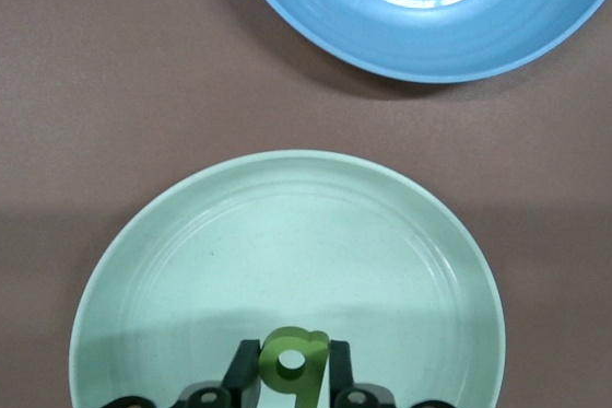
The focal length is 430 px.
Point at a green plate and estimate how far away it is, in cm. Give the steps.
Location: (322, 241)
Edges: (88, 281), (497, 291)
Apparent span = √((497 − 88)² + (291 − 281)²) = 409 px
Physical span ≈ 17.7 cm
Depth = focal length × physical span ÷ apparent span = 430 × 17.7 ÷ 409 = 18.6 cm
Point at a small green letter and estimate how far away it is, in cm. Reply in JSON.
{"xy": [301, 382], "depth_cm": 14.7}
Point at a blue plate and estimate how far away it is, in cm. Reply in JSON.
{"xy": [412, 15], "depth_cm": 19.3}
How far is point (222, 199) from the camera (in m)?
0.187
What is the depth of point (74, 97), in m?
0.185
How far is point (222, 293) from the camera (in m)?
0.198
